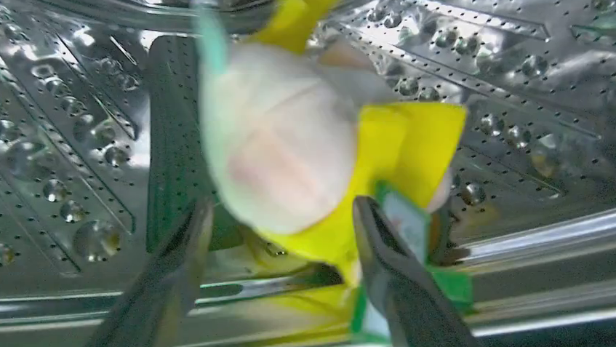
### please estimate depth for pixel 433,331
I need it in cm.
6.3 centimeters

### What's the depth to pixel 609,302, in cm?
10.6 centimeters

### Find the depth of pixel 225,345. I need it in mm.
118 millimeters

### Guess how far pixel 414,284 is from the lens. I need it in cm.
7.3 centimeters

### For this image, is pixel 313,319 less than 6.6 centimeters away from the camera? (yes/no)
No

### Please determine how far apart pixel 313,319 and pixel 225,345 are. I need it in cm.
3.2 centimeters

